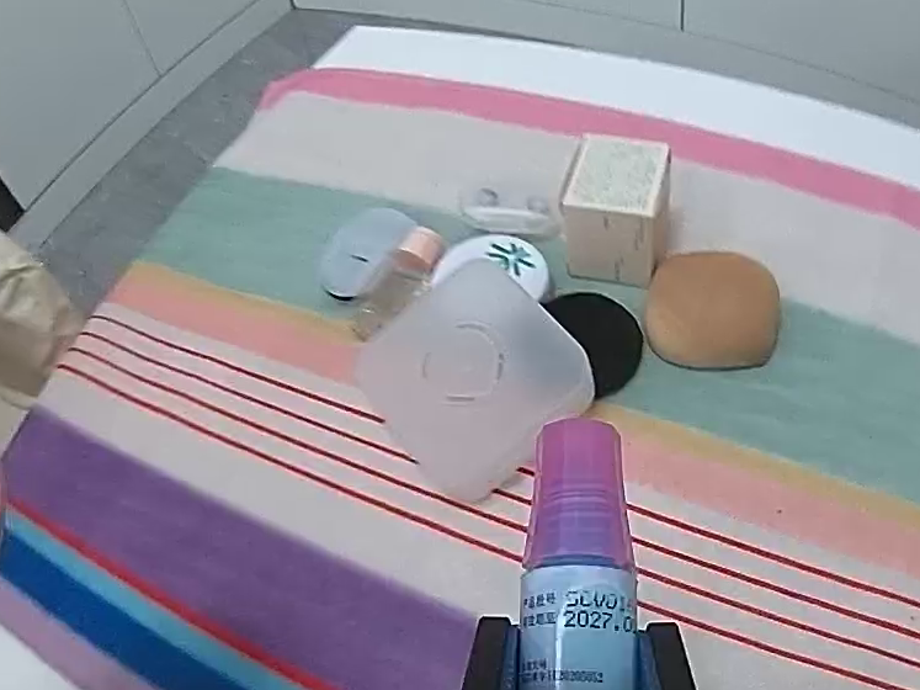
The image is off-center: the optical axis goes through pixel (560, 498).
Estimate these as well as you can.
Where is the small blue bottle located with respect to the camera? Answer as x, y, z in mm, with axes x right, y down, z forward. (2, 26, 110)
